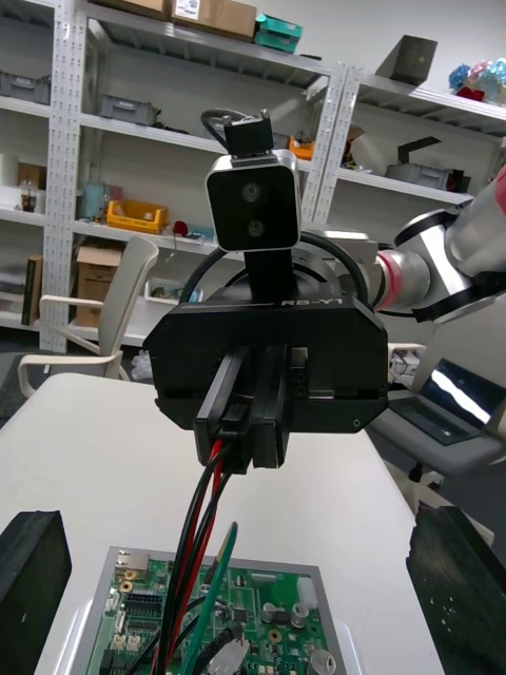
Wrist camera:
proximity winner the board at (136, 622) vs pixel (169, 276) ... The board at (136, 622).
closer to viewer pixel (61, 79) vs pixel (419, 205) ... Pixel (61, 79).
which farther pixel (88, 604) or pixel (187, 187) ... Pixel (187, 187).
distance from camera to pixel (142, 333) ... 9 ft.
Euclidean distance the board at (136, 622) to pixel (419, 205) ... 10 ft.
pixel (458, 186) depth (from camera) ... 9 ft.
